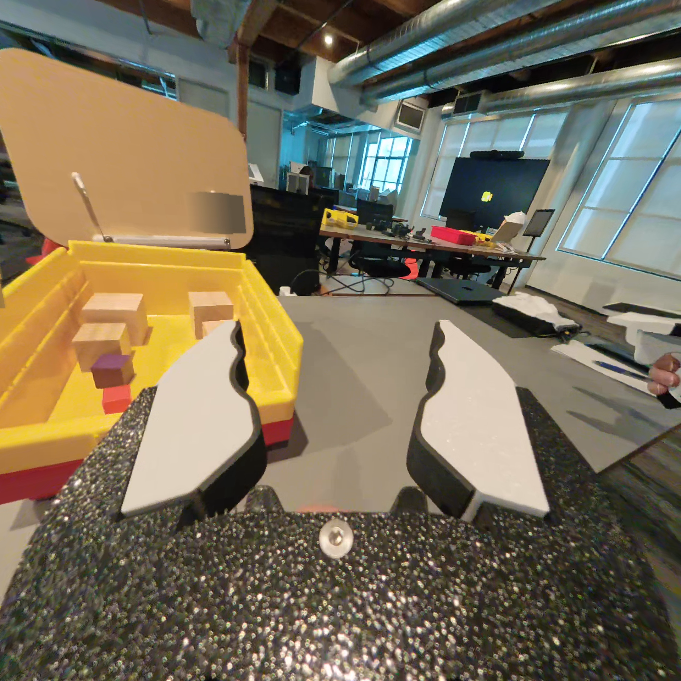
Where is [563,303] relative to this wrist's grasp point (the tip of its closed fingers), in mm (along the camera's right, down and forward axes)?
(3734, -616, 4634)

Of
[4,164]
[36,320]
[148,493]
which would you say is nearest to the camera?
[148,493]

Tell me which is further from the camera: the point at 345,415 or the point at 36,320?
the point at 345,415

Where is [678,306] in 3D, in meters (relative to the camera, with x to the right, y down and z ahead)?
(4.302, -0.426, 3.634)

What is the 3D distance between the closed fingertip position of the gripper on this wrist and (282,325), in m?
0.146

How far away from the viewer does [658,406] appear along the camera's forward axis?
1.718ft

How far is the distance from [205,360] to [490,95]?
7.004 m

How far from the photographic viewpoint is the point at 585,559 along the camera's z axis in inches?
1.96

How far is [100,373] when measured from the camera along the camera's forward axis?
278 mm

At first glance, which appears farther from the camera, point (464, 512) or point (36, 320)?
point (36, 320)

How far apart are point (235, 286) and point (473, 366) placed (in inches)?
17.21

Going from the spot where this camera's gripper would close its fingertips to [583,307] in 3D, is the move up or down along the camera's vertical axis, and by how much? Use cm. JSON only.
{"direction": "up", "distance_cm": 53.1}

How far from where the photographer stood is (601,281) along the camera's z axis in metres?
4.433

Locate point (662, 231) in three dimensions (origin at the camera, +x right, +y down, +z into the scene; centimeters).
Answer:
(437.5, -147.8, 388.4)

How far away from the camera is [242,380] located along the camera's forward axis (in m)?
0.102

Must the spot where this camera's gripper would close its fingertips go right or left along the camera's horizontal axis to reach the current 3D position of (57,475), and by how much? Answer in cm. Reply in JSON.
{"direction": "left", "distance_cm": 19.3}

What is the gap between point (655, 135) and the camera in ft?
12.768

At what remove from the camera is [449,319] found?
2.460 ft

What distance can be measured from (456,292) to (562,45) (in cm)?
406.2

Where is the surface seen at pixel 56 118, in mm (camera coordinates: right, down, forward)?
(-383, -298, 385)

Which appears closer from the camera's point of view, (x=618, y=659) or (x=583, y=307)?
(x=618, y=659)

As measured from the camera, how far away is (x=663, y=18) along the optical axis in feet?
7.744

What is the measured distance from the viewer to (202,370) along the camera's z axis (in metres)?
0.092

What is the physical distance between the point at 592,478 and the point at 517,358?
0.626 metres

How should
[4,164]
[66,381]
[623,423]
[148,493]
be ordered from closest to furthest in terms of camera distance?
[148,493] → [66,381] → [623,423] → [4,164]

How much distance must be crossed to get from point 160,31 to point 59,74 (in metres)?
7.375

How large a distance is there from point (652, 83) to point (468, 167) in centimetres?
211.0
